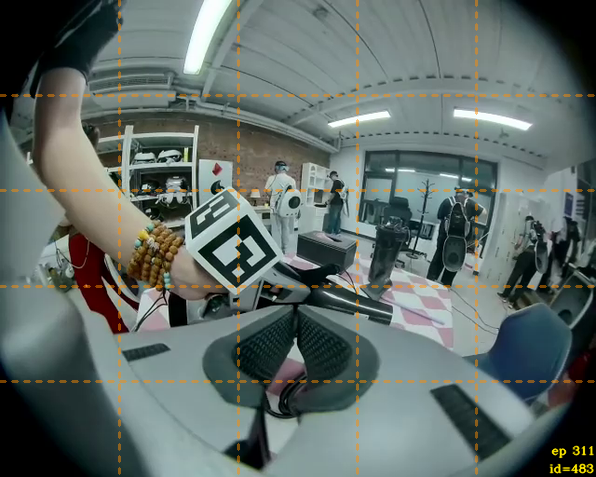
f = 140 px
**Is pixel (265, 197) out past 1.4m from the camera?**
Yes

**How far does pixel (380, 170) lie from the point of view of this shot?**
3.4m

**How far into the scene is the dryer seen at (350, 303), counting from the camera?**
0.2m

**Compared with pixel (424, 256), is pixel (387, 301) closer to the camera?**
Yes

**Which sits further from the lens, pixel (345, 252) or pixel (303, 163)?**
Pixel (303, 163)

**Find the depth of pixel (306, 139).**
3.2m

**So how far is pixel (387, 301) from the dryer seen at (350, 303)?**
0.2m

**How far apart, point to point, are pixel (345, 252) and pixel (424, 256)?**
3.6m

